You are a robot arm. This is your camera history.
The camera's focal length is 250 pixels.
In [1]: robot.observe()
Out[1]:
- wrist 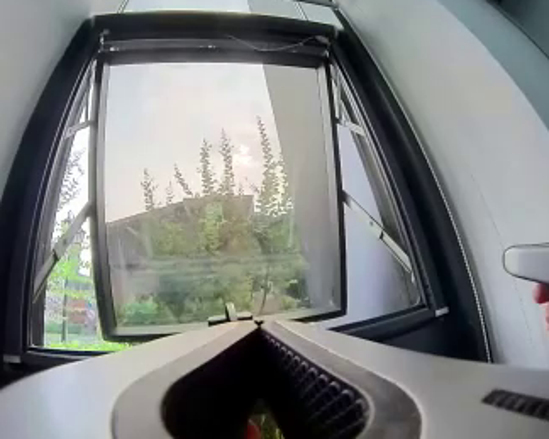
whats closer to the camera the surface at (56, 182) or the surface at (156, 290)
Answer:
The surface at (56, 182)
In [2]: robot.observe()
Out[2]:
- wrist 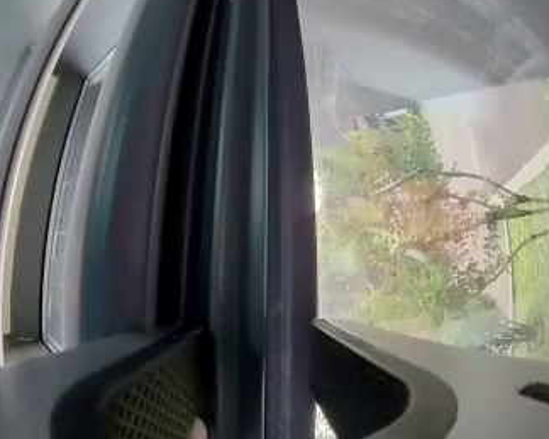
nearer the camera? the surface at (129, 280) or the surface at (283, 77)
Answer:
The surface at (129, 280)
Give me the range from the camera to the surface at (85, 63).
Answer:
54.6 cm
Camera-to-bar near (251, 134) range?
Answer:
10.7 cm
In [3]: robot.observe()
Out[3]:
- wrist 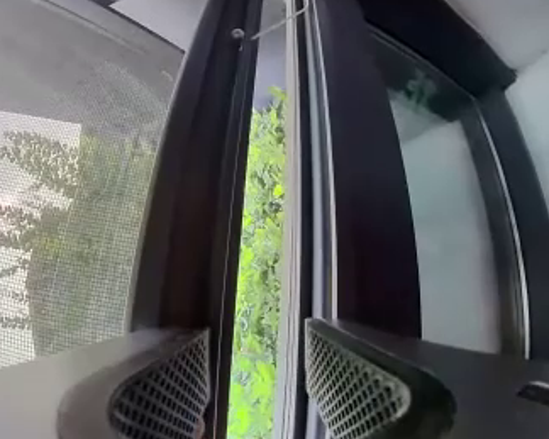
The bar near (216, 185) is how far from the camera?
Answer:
11.3 cm
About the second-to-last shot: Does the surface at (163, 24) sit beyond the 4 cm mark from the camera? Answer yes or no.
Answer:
Yes
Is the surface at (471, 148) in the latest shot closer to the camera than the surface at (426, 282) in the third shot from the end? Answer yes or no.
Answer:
No
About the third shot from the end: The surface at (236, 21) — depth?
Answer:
58.1 cm
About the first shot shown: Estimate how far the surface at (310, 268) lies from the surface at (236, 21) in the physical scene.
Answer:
74.7 cm
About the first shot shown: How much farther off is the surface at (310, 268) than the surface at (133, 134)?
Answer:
15.3 cm
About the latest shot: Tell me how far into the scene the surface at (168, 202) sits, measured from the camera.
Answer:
10.4 cm
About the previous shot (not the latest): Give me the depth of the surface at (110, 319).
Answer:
8.5 cm
